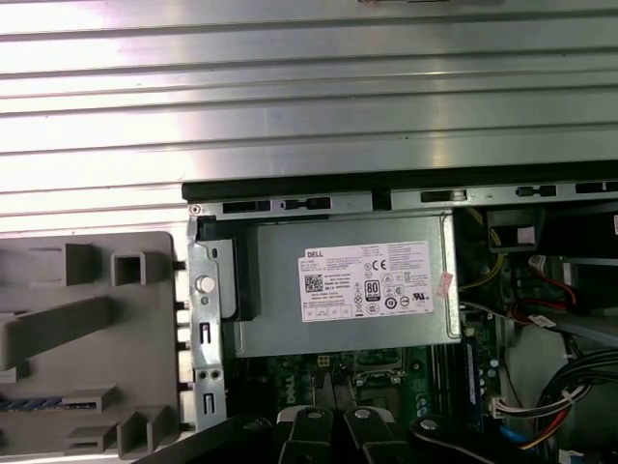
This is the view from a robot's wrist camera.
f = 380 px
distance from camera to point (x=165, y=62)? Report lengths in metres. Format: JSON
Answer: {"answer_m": 0.386}
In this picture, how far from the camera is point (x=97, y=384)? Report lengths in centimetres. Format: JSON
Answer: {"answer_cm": 36.7}
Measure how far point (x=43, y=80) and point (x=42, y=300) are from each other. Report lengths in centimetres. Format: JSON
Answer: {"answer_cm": 22.1}
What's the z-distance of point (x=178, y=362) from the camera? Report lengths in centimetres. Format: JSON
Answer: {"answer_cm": 37.4}
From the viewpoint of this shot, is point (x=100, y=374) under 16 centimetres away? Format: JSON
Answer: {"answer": false}
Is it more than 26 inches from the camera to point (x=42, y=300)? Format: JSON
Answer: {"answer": false}
